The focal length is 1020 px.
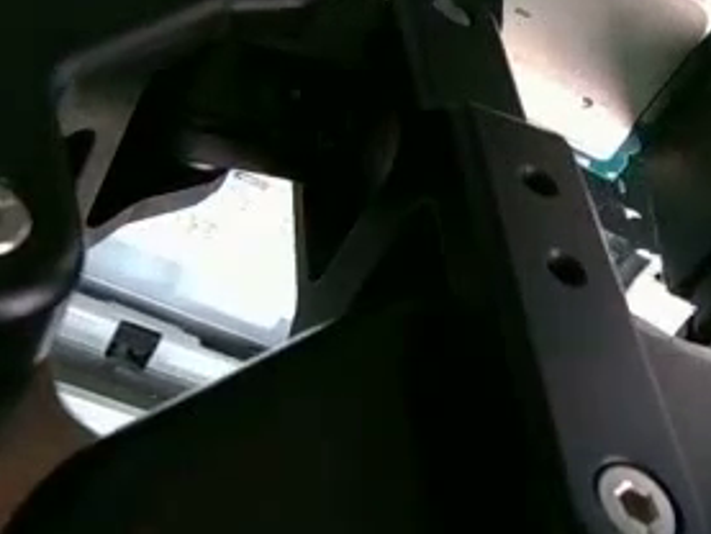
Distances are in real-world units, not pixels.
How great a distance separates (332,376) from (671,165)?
8.8 centimetres

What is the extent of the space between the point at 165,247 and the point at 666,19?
0.152 meters

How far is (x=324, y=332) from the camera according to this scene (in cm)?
8.0

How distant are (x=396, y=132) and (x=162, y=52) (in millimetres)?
23

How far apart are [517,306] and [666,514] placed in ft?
0.061

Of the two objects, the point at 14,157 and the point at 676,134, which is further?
the point at 676,134

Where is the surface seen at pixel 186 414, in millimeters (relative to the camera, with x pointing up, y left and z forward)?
(-10, 11, 70)

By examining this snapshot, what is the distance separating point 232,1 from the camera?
10.0 centimetres

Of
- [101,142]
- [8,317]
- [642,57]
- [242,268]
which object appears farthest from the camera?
[242,268]

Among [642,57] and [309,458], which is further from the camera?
[642,57]

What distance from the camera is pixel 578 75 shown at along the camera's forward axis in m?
0.150

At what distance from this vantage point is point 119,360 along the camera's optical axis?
273 millimetres

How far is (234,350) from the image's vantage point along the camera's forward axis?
0.279m

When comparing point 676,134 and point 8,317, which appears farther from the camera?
point 676,134

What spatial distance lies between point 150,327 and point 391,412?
0.199m

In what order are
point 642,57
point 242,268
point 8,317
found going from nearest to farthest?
point 8,317
point 642,57
point 242,268

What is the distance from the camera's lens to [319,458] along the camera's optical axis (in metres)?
0.070

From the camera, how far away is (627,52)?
14.7 cm

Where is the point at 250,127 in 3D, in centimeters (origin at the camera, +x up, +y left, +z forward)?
(1.5, 1.1, 11.0)

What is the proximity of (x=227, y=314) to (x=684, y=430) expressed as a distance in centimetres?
19.8

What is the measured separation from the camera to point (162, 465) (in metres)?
0.066

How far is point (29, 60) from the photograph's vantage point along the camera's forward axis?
83 mm

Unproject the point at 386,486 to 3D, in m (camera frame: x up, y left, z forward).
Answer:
(-0.015, -0.002, 0.071)
